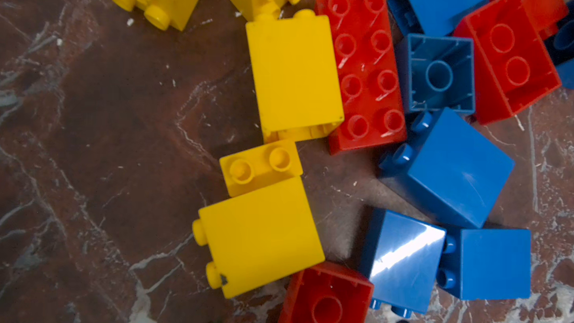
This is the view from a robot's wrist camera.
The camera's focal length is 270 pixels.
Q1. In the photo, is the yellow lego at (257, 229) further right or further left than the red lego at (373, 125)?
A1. left

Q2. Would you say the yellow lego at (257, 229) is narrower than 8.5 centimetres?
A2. yes

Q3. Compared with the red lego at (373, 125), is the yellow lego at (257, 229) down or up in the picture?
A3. down

